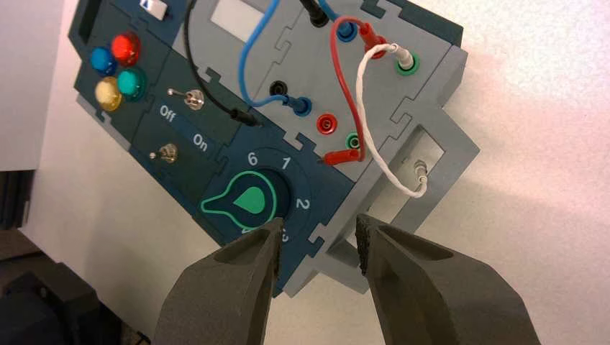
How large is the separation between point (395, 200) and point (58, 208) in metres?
0.549

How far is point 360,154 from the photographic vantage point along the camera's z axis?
0.604ft

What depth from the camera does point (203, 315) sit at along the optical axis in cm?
6.9

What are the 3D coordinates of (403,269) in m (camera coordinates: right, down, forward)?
(0.030, 0.030, 0.091)

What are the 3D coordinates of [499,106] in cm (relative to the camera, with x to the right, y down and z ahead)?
(15.4, -5.1, 23.8)

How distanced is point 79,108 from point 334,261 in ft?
1.552

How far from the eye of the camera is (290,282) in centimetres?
22.4

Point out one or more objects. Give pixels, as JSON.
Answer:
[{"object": "red socket", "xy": [381, 41]}]

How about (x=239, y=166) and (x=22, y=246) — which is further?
(x=22, y=246)

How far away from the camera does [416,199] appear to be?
0.185 m

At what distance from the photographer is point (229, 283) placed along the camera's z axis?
76mm

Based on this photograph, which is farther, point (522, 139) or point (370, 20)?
point (522, 139)

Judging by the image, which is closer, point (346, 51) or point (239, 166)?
point (346, 51)

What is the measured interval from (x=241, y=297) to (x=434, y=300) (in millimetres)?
46

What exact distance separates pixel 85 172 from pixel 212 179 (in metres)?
0.337

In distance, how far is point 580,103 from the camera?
0.218 meters

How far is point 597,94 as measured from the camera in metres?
0.214

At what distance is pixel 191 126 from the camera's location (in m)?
0.259
